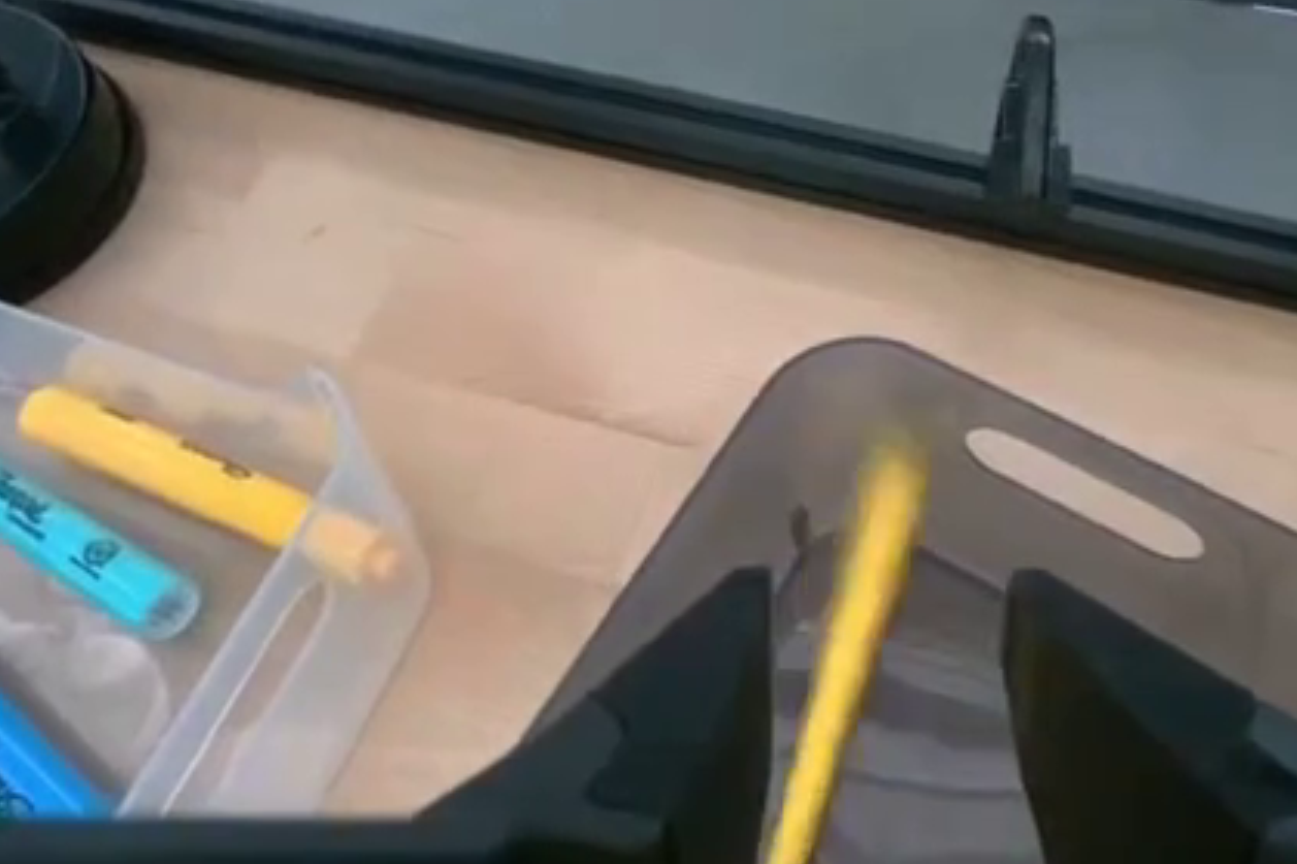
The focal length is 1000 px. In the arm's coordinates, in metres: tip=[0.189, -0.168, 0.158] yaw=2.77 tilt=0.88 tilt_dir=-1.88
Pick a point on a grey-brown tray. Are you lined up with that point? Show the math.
Grey-brown tray: at (1273, 599)
Where the gripper would land if it went straight down: (873, 861)
Offset right in the picture ≈ 0.094 m
Offset up in the picture ≈ 0.048 m
Picture right, in the arm's axes = (cos(yaw), sin(yaw)) = (cos(2.77), sin(2.77)) = (-0.932, 0.363)
Picture up, in the arm's axes = (-sin(yaw), cos(yaw)) = (-0.363, -0.932)
Move = offset right × picture right + offset up × picture up = 0.094 × (-0.932, 0.363) + 0.048 × (-0.363, -0.932) = (-0.105, -0.011) m
Goal = tip + move = (0.189, -0.168) + (-0.105, -0.011) = (0.084, -0.179) m
Distance to move = √((-0.105)² + (-0.011)²) = 0.106 m
Lined up (within 0.02 m)? 0.106 ≥ 0.02, so no
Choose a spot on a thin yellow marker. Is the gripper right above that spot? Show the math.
Thin yellow marker: at (846, 673)
Where the gripper would land if it went straight down: (873, 861)
Offset right in the picture ≈ -0.006 m
Offset up in the picture ≈ 0.049 m
Picture right, in the arm's axes = (cos(yaw), sin(yaw)) = (cos(2.77), sin(2.77)) = (-0.932, 0.363)
Picture up, in the arm's axes = (-sin(yaw), cos(yaw)) = (-0.363, -0.932)
Move = offset right × picture right + offset up × picture up = -0.006 × (-0.932, 0.363) + 0.049 × (-0.363, -0.932) = (-0.012, -0.048) m
Goal = tip + move = (0.189, -0.168) + (-0.012, -0.048) = (0.177, -0.216) m
Distance to move = √((-0.012)² + (-0.048)²) = 0.049 m
Lined up (within 0.02 m)? 0.049 ≥ 0.02, so no
